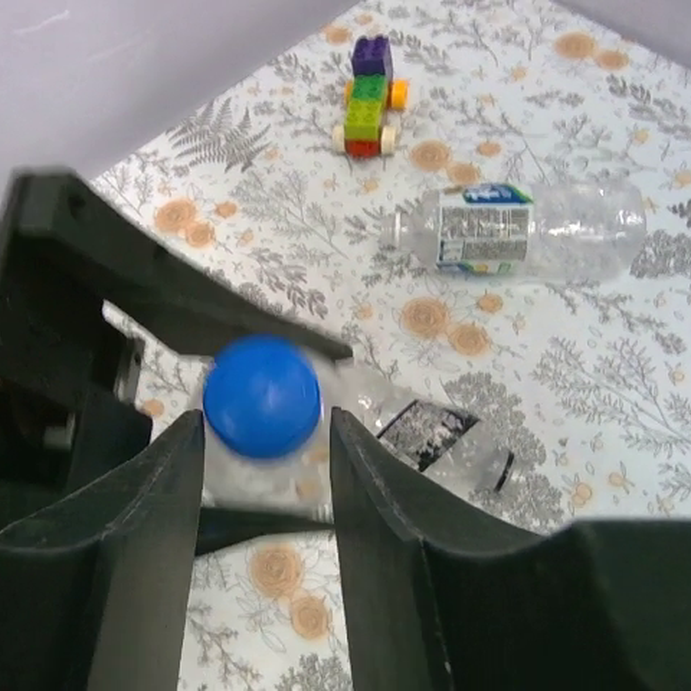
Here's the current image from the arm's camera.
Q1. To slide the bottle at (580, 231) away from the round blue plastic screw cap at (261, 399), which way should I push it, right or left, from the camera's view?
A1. right

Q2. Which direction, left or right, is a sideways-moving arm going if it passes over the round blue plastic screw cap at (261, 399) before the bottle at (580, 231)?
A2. right

